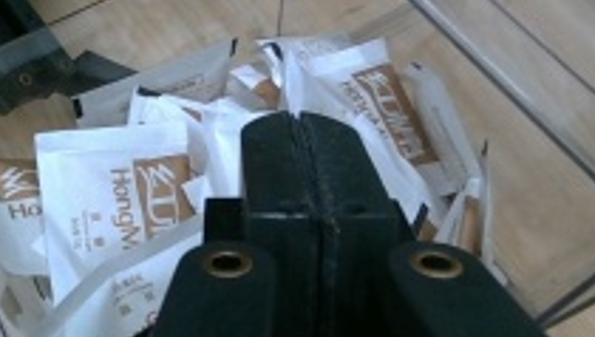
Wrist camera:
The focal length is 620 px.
> Work out whether the spot at pixel (202,140) or the spot at pixel (222,256) is the more distant one. Answer in a sentence.
Between the spot at pixel (202,140) and the spot at pixel (222,256), the greater distance from the camera belongs to the spot at pixel (202,140).
> Work out whether the spot at pixel (468,120) or the spot at pixel (349,185) is the more distant one. Answer in a sentence.
Between the spot at pixel (468,120) and the spot at pixel (349,185), the greater distance from the camera belongs to the spot at pixel (468,120).
> Need depth of the spot at pixel (488,205) from the camera. Roughly is fine. Answer in a sentence.
From the lens, the spot at pixel (488,205) is about 21 cm away.
> Distance of the spot at pixel (199,137) from the lens? Roughly is fine. Answer in a sentence.
Looking through the camera, the spot at pixel (199,137) is about 20 cm away.
> depth from camera for the spot at pixel (123,109)
Roughly is fine. Answer in a sentence.
Along the camera's viewing axis, the spot at pixel (123,109) is 22 cm out.
> What distance is there between the spot at pixel (202,140) and the spot at pixel (349,185)? Roughly is fine. Answer in a sentence.
distance from the spot at pixel (202,140) to the spot at pixel (349,185) is roughly 12 cm
